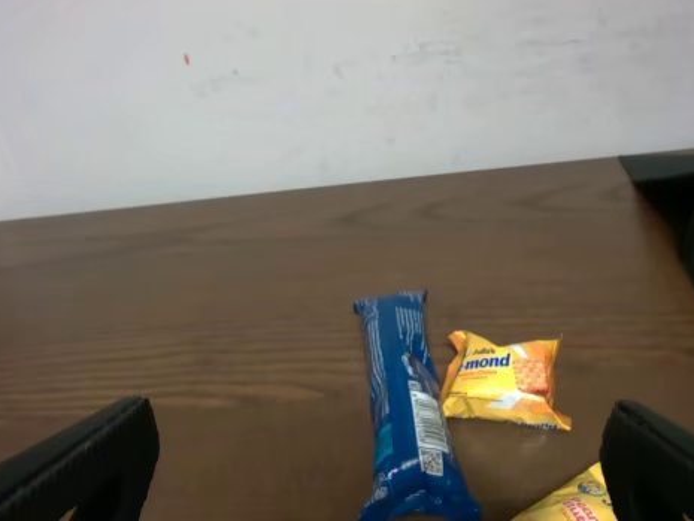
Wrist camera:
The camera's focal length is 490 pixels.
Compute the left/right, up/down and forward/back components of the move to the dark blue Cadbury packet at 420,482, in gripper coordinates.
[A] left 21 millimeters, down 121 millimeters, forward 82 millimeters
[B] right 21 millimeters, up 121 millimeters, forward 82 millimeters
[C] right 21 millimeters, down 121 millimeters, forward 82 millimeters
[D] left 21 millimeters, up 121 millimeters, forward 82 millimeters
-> C
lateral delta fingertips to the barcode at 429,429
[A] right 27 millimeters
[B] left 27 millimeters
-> A
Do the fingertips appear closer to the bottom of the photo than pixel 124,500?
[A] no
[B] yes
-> A
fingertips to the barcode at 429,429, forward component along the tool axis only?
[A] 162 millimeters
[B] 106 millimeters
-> B
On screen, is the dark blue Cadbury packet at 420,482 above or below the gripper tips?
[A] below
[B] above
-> A
